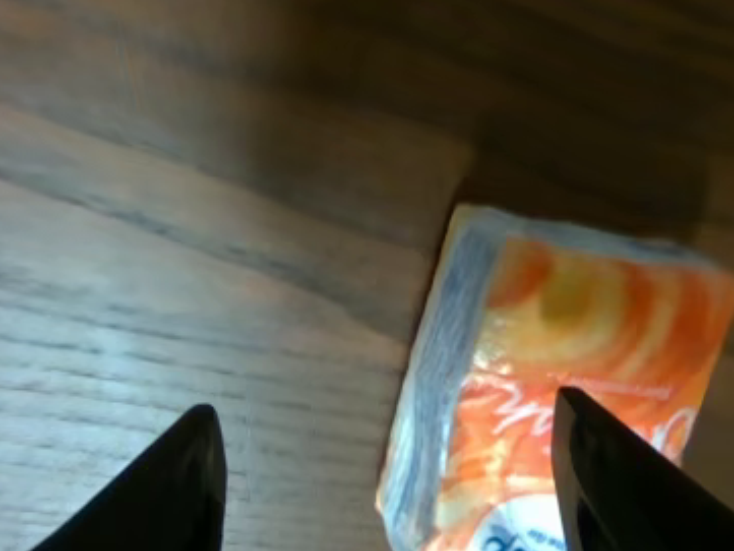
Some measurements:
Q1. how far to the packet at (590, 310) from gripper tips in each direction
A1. For the jaws to reach the packet at (590, 310), they need to travel 0.039 metres right, 0.008 metres up and 0.027 metres forward.

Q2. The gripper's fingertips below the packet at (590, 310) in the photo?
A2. Yes.

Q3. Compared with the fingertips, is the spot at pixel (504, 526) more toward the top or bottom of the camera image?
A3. The spot at pixel (504, 526) is nearer the bottom of the camera image than the fingertips.

